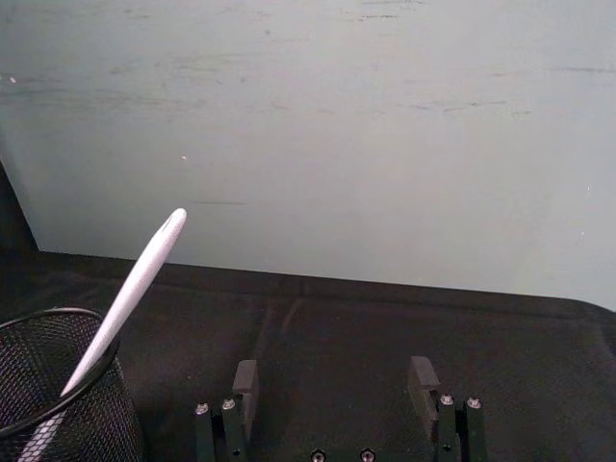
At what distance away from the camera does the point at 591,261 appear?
0.687 meters

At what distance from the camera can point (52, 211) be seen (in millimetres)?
846

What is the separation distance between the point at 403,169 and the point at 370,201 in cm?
8.4

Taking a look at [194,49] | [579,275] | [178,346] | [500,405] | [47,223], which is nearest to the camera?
[500,405]

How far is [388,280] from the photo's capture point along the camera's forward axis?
78.2 cm

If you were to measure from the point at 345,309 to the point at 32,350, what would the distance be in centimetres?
25.1

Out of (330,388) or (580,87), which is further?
(580,87)

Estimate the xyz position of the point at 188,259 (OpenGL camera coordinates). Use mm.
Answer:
(-264, -62, -840)

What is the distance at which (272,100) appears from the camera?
0.649 m

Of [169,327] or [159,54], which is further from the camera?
[159,54]

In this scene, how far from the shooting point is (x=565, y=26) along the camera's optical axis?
1.743 ft

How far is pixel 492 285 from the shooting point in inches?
29.43

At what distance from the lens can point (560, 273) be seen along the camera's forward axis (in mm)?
710

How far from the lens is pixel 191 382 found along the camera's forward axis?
307 mm

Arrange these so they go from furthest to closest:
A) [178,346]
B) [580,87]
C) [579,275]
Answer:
1. [579,275]
2. [580,87]
3. [178,346]

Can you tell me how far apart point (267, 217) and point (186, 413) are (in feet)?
1.647

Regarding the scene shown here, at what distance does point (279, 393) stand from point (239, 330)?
0.264 ft

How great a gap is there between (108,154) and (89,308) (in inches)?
18.56

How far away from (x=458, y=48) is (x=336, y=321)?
46.1 cm

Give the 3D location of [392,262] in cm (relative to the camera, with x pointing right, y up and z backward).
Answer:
(17.0, -6.1, -76.0)

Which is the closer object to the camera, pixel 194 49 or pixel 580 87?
pixel 580 87

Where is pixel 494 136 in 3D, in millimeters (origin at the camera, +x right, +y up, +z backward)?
(305, 156, -614)

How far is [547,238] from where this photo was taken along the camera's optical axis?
68.0 cm
